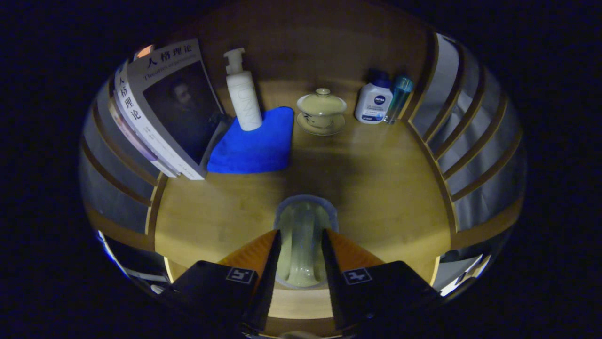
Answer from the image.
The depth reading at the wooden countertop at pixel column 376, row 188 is 20.5 cm.
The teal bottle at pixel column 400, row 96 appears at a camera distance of 21.8 cm.
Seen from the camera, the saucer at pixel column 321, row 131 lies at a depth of 25.2 cm.
